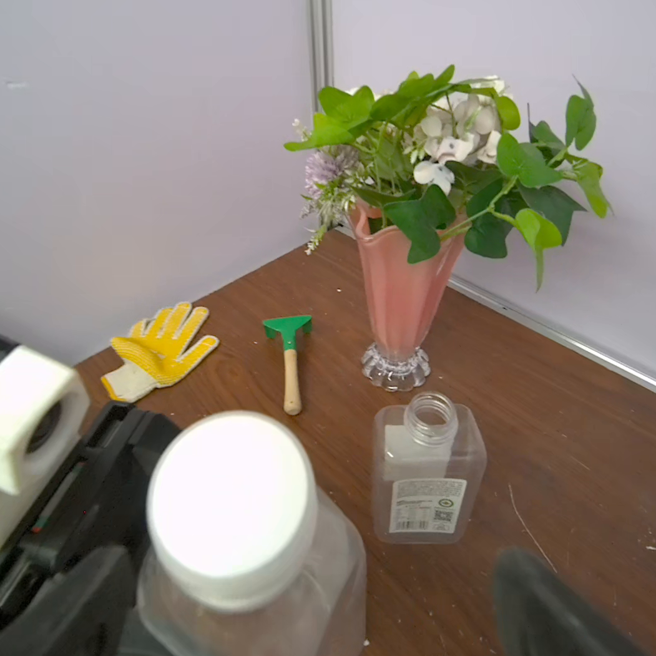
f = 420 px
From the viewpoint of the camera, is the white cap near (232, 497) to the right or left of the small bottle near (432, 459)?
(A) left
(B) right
(A)
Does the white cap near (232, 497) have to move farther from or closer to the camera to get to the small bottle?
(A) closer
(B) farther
(B)
